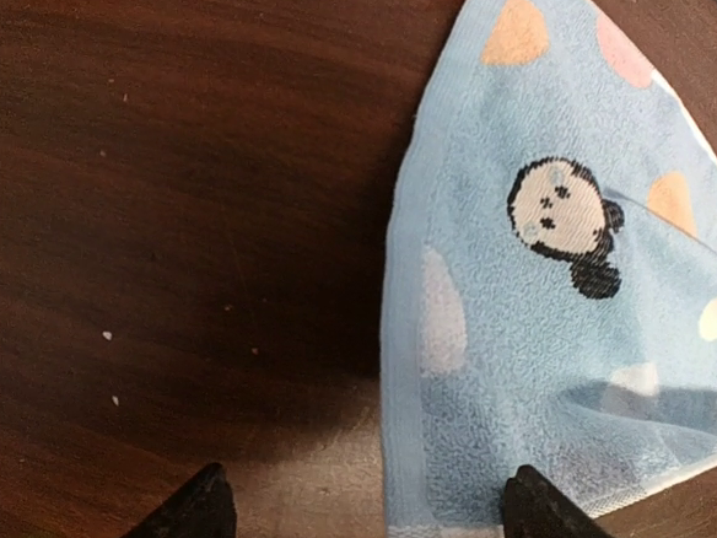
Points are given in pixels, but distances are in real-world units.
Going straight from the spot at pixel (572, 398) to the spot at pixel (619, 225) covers 75 mm.
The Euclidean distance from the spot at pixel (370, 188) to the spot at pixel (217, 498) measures 104 mm.
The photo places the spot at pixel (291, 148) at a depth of 131 mm.
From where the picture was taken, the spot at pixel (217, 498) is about 86 mm away.
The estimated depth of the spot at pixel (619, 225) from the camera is 151 mm.
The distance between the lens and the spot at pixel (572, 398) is 146 mm.
